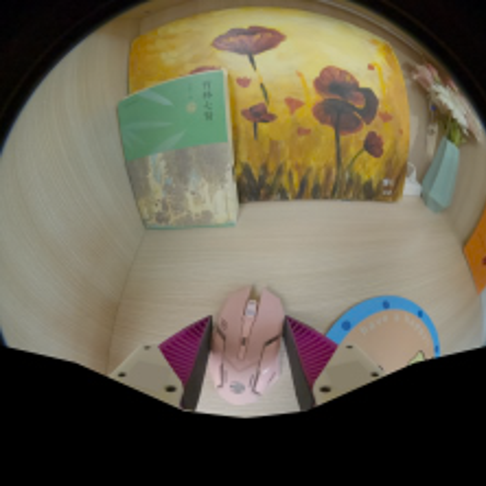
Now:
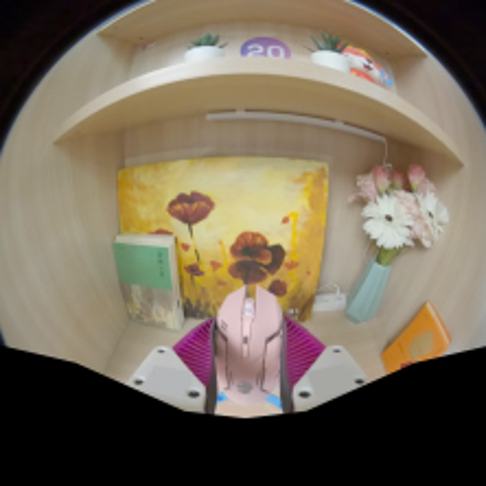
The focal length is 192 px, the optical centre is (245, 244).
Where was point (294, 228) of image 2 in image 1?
[381, 78]
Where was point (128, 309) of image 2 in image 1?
[141, 210]
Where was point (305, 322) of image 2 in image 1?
[395, 203]
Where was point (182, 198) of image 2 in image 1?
[236, 32]
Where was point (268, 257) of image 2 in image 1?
[361, 100]
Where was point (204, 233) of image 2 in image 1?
[274, 63]
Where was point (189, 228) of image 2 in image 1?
[249, 59]
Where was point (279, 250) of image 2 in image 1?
[371, 96]
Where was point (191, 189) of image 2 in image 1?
[249, 24]
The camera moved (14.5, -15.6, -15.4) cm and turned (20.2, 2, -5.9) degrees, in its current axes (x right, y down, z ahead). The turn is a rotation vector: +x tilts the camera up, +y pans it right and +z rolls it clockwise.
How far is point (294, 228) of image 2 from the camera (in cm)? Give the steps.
In image 1: (381, 78)
Lens distortion: too large to triangulate
Depth by eye ≈ 39.0 cm
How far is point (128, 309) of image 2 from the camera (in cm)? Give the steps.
In image 1: (141, 210)
Lens distortion: too large to triangulate
Depth by eye ≈ 44.1 cm
